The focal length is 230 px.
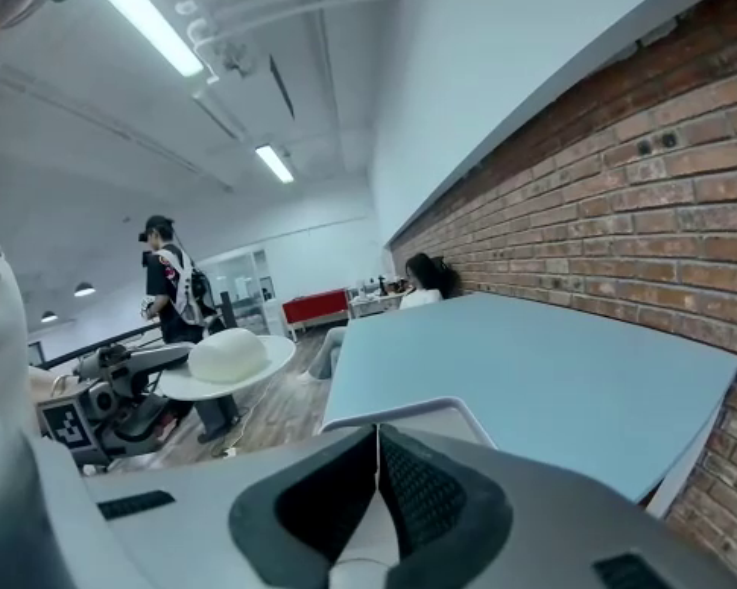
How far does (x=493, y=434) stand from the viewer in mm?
258

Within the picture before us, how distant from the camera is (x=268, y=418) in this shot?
1732 mm

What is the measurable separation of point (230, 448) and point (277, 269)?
366.8 centimetres

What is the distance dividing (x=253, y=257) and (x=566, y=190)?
16.751ft

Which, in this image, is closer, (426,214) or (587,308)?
(587,308)

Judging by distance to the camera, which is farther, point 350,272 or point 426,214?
point 350,272

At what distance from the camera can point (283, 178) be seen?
3.608 meters

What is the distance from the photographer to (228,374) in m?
0.195

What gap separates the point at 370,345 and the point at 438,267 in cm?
103.5

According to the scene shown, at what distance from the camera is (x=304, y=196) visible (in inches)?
174.37

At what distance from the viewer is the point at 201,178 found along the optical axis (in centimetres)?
352.9

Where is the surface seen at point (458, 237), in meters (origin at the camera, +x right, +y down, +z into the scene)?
(0.607, -0.396, 1.488)

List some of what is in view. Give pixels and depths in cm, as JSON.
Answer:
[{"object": "grey tray", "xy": [404, 412], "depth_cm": 33.4}]

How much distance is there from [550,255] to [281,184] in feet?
16.018

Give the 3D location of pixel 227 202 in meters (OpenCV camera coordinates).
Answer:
(-2.969, -1.963, 4.330)

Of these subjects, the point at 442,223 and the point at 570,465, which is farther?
the point at 442,223

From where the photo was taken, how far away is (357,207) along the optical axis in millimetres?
4491

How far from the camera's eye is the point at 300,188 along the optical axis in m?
4.410
